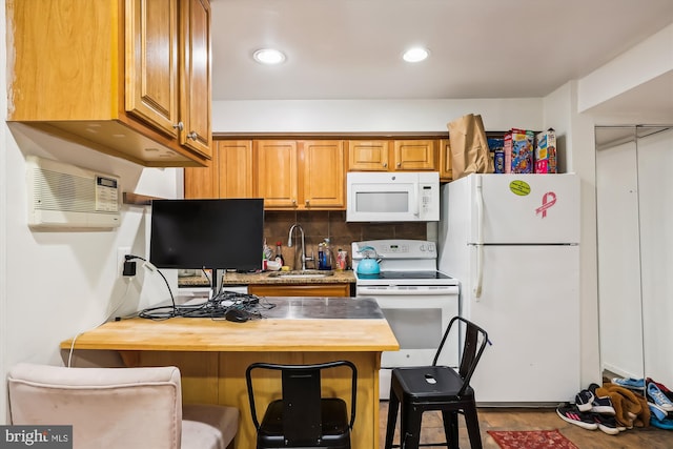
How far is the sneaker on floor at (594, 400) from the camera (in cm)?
237.9
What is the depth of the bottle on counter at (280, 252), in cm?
344.3
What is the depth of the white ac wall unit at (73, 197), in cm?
126.8
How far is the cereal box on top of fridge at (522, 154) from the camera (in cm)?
279.3
